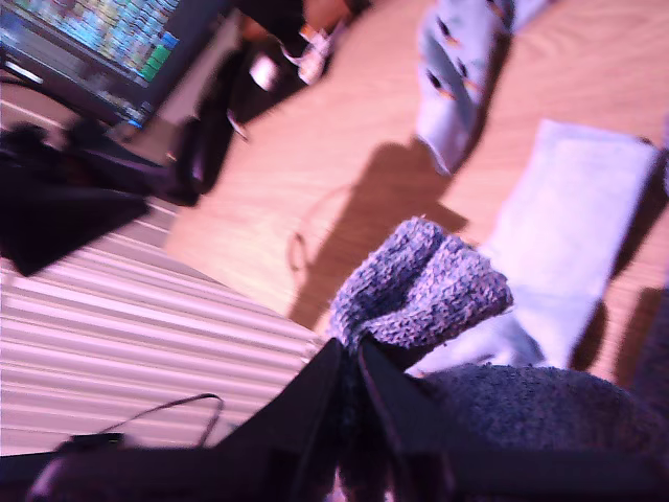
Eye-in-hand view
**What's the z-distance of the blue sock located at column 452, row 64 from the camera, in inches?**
It's about 15.5 in away.

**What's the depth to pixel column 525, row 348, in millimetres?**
I'd say 267 mm.

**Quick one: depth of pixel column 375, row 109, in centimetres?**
Looks like 52.3 cm.

